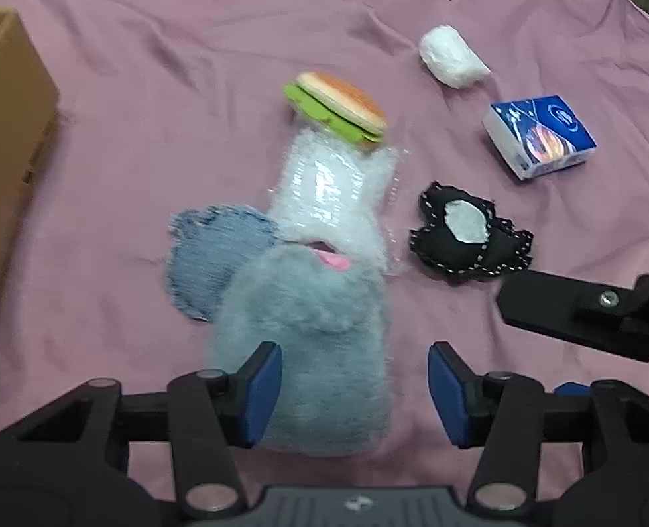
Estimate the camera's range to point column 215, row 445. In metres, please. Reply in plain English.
Somewhere near 0.075 m.
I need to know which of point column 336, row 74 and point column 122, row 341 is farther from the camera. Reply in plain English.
point column 336, row 74
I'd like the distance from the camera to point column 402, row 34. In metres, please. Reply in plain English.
It's roughly 0.337 m from the lens.
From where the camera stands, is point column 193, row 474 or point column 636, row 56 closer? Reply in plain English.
Point column 193, row 474 is nearer the lens.
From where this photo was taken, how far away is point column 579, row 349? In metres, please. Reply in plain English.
0.254 m, roughly.
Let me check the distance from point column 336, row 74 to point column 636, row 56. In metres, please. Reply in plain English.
About 0.318 m.
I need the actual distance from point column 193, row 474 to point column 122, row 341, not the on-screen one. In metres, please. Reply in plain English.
The distance is about 0.188 m.
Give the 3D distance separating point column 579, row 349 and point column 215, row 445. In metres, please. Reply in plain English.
0.243 m
